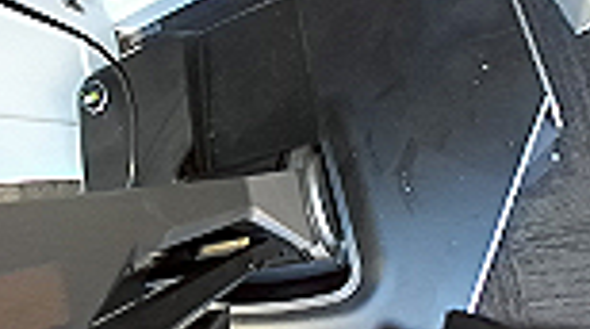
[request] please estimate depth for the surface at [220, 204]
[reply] 8.2 inches
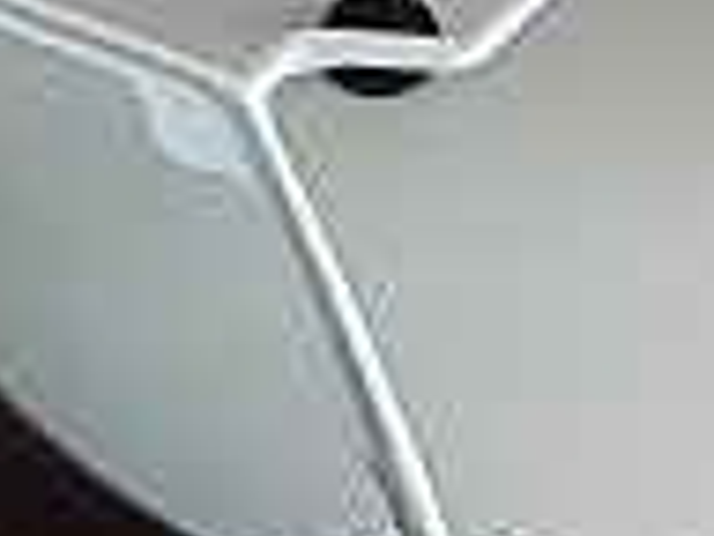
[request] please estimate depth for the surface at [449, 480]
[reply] 8.7 inches
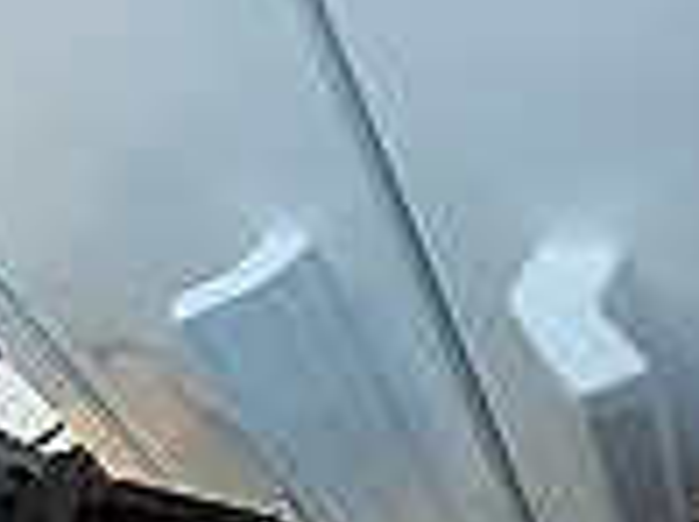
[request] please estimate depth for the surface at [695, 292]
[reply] 3.5 inches
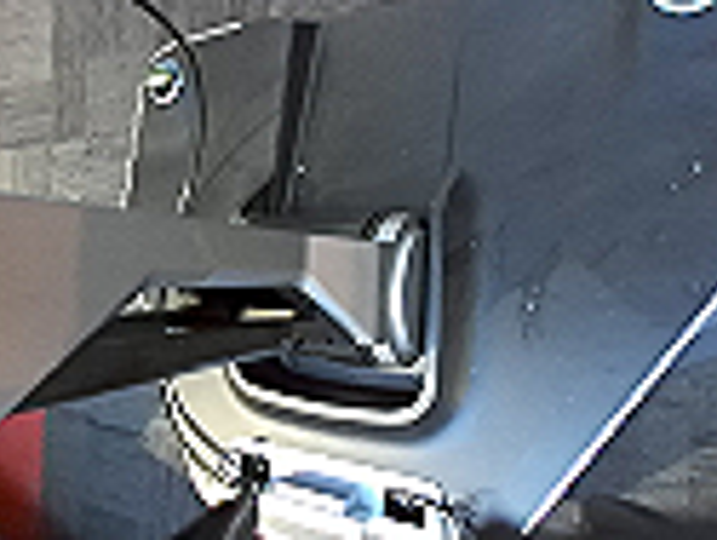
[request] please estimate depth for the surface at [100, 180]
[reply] 40.8 inches
